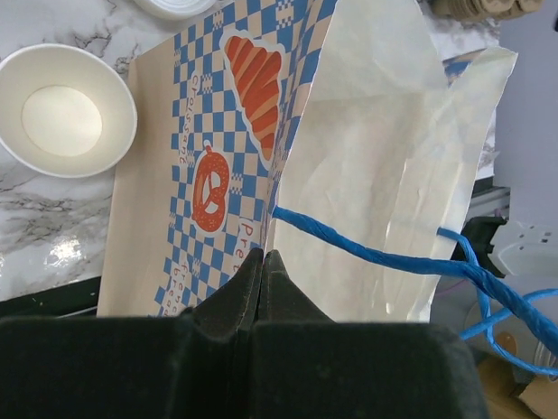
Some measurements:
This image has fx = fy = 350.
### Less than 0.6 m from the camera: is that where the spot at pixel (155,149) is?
Yep.

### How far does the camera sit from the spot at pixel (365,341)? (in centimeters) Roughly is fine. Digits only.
3

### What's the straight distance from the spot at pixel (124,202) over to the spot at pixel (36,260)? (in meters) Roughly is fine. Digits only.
0.09

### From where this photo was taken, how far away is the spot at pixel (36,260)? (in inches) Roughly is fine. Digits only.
13

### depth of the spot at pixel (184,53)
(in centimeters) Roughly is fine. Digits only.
23

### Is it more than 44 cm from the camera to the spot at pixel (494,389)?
Yep.

